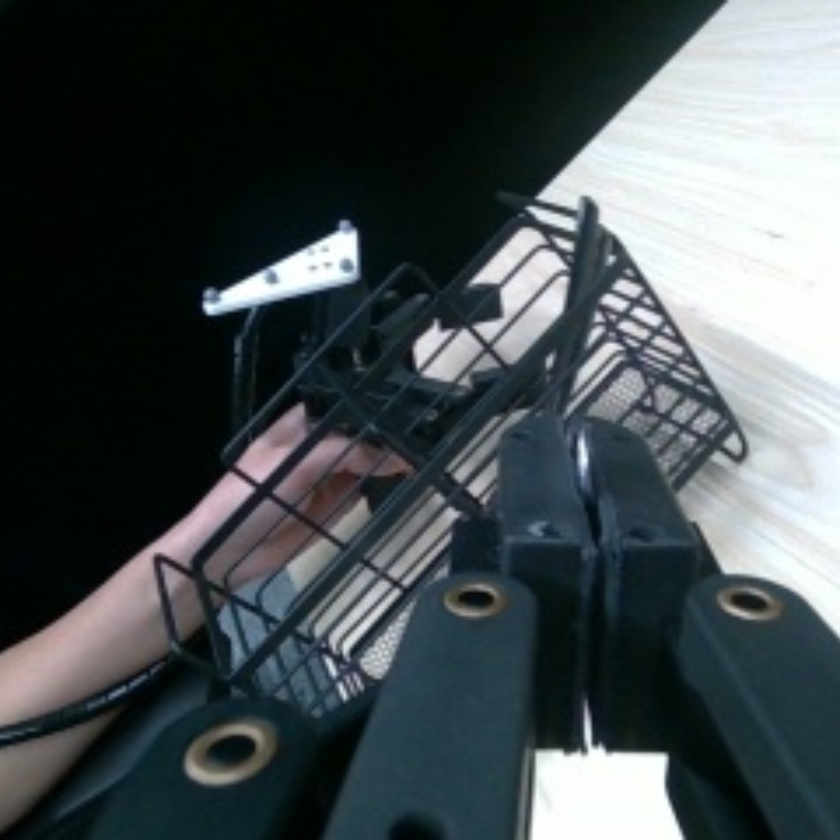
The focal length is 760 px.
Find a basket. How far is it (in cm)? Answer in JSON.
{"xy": [544, 337], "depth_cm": 25.7}
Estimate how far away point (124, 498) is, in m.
1.198
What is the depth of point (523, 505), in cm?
8.6
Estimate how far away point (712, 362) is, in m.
0.388
